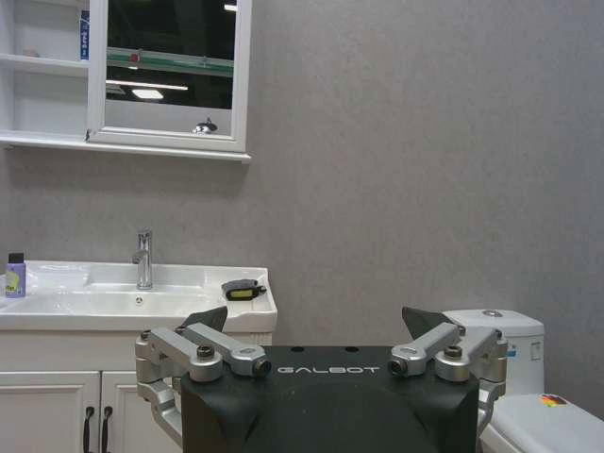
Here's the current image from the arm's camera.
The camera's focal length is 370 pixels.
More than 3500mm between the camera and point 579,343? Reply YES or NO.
NO

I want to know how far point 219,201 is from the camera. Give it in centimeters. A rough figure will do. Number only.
126

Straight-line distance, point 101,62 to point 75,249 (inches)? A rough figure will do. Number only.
23

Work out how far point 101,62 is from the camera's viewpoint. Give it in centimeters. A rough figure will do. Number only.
109

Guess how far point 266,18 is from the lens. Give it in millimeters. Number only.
1226

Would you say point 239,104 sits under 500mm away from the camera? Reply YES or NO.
NO

